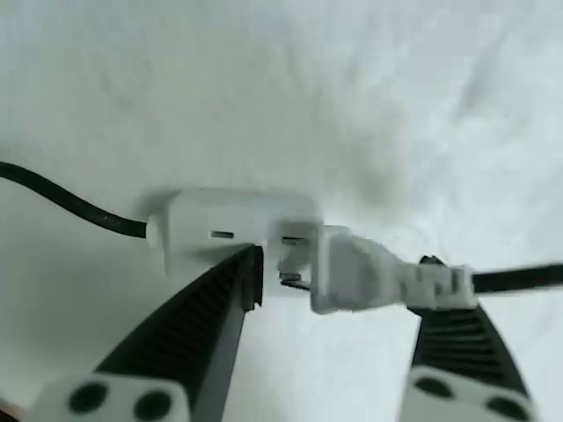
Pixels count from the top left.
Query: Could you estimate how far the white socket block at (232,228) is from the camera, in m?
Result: 0.135 metres.
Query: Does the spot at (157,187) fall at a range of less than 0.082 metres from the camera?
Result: No.
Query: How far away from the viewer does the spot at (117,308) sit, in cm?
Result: 15.0 centimetres.
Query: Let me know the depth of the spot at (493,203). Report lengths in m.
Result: 0.129 metres.
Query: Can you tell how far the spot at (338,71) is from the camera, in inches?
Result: 4.7 inches.
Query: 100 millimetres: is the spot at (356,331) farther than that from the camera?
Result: Yes.
